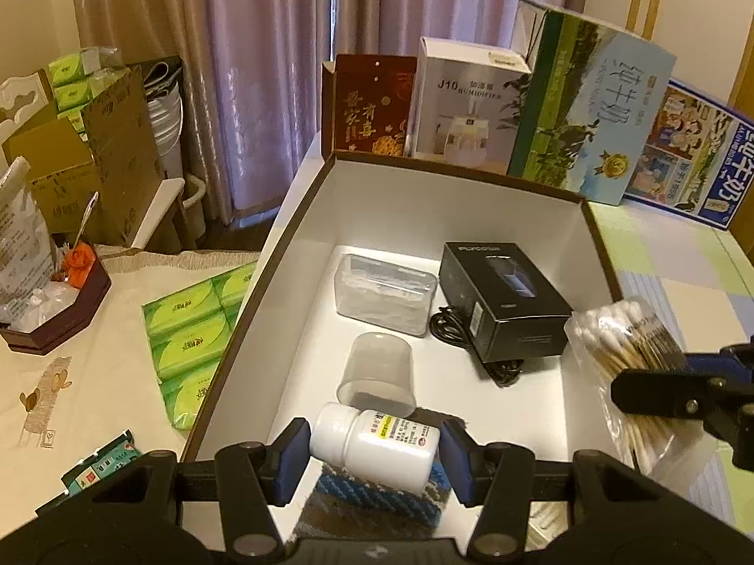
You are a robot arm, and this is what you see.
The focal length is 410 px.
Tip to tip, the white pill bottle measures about 4.5 cm.
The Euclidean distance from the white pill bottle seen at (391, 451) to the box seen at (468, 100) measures 45.6 cm.
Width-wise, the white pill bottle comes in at 2.5 cm.
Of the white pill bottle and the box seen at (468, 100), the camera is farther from the box.
